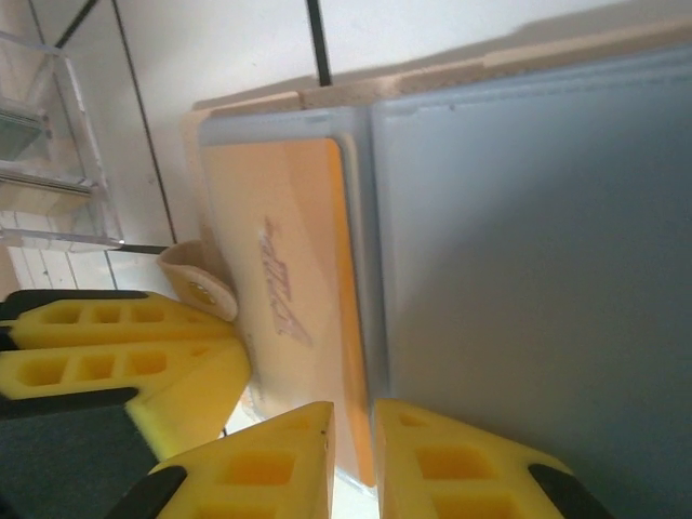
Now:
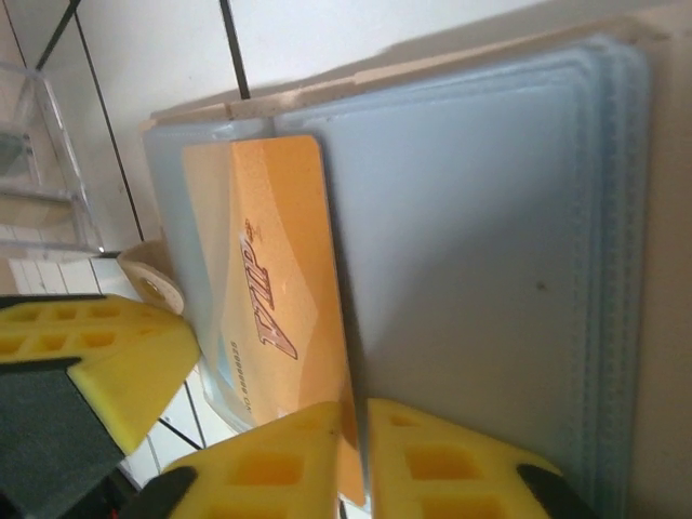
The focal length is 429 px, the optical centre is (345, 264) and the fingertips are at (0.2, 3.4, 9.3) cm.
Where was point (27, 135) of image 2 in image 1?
[47, 117]
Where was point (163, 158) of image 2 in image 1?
[215, 150]
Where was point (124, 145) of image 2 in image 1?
[160, 133]
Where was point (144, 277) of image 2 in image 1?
[194, 281]
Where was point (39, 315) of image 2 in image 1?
[79, 315]
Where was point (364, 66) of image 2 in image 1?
[492, 47]
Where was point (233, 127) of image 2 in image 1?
[307, 116]
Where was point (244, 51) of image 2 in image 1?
[330, 34]
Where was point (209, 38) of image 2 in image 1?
[284, 21]
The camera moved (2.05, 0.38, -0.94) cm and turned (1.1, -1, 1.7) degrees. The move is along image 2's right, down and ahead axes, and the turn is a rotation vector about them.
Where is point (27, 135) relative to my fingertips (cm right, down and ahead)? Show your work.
In image 1: (47, 117)
Lens distortion: small
With the camera's turn undone = (47, 117) rotated by (-1.1, 1, -1.7) degrees = (56, 136)
Parallax in x = 56 − 27 = 29 px
Pixels from centre = 56 − 345 = -289 px
Depth = (focal length × move right − pixels from centre × move ahead) ÷ parallax = (429 × 2.05 − (-289) × (-0.94)) ÷ 29 = (879.45 − 271.66) ÷ 29 = 607.79 ÷ 29 = 21.0 cm
Right of the camera ≈ -15.8 cm
Down from the camera ≈ -6.3 cm
Offset = (right, down, depth) − fingertips = (-15.8, -6.3, 21.0) − (0.2, 3.4, 9.3) = (-16.0, -9.7, 11.7) cm
Between the fingers? no
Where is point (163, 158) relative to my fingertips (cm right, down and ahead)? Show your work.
In image 1: (215, 150)
Lens distortion: small
With the camera's turn undone = (215, 150) rotated by (-1.1, 1, -1.7) degrees = (221, 163)
Parallax in x = 221 − 163 = 58 px
Pixels from centre = 221 − 345 = -124 px
Depth = (focal length × move right − pixels from centre × move ahead) ÷ parallax = (429 × 2.05 − (-124) × (-0.94)) ÷ 58 = (879.45 − 116.56) ÷ 58 = 762.89 ÷ 58 = 13.2 cm
Right of the camera = (x − centre x) × depth ÷ focal length = (163 − 345) × 13.2 ÷ 429 = -5.6 cm
Down from the camera = (y − centre y) × depth ÷ focal length = (158 − 264) × 13.2 ÷ 429 = -3.3 cm
Offset = (right, down, depth) − fingertips = (-5.6, -3.3, 13.2) − (0.2, 3.4, 9.3) = (-5.8, -6.7, 3.9) cm
Between the fingers? no
